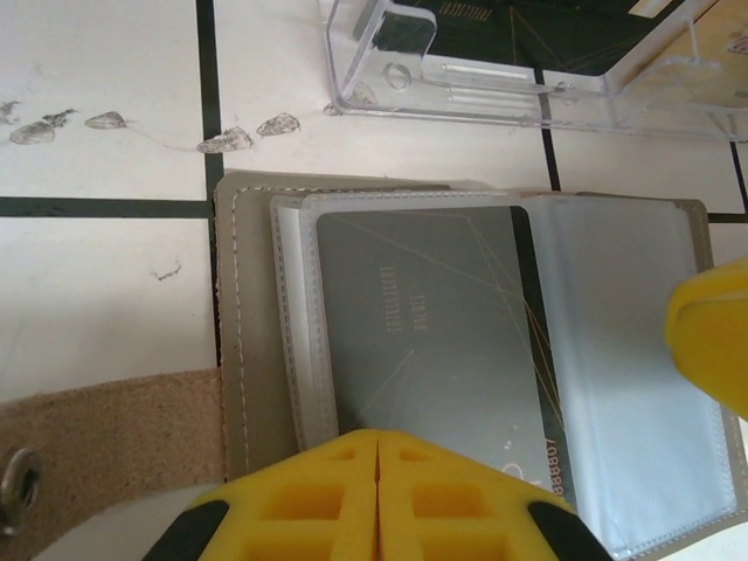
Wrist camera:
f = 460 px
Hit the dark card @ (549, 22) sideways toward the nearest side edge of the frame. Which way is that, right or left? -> Right
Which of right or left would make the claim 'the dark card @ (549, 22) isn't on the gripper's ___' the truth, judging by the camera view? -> Left
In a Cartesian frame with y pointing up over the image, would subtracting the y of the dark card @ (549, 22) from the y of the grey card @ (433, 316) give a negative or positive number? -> Negative
